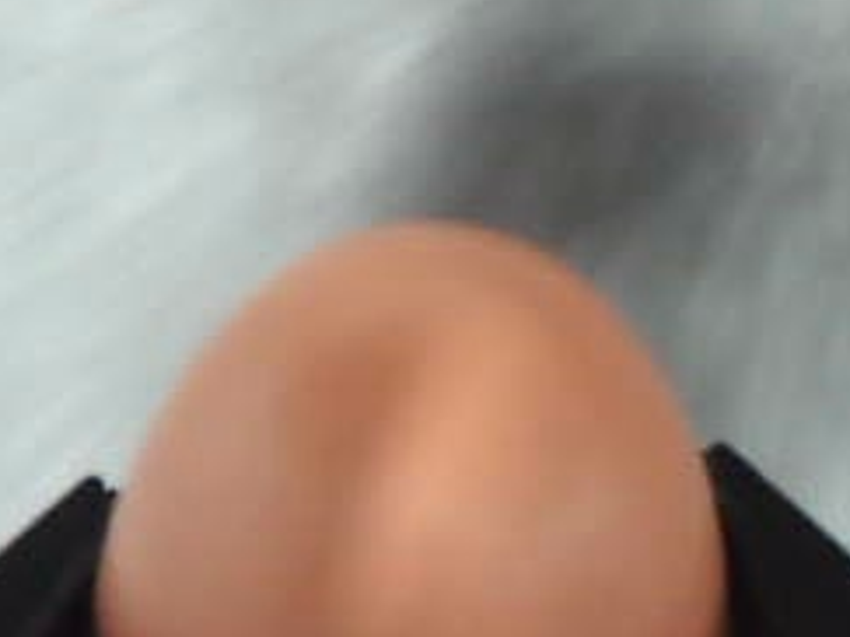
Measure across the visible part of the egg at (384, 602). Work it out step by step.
Actual size: about 3.9 cm
Endpoints: (96, 602), (722, 602)
Size in the image = 722 - 96 = 626 px
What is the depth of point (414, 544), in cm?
8.9
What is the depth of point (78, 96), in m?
0.156
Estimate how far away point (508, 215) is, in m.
0.148
